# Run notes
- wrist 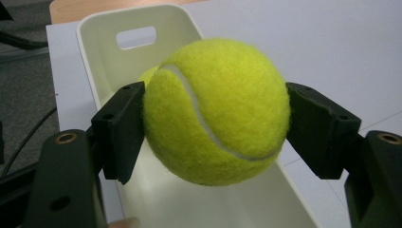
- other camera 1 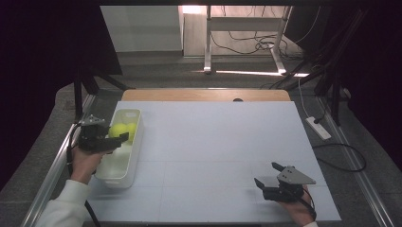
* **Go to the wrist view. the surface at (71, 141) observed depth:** 7.0 cm
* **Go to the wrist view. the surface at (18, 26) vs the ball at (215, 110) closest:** the ball at (215, 110)
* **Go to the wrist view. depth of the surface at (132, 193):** 18.7 cm
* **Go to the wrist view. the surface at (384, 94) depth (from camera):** 29.4 cm
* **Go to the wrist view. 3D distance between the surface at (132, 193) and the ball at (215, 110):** 14.9 cm
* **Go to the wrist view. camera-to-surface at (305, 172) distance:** 22.0 cm
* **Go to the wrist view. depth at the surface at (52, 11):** 34.0 cm
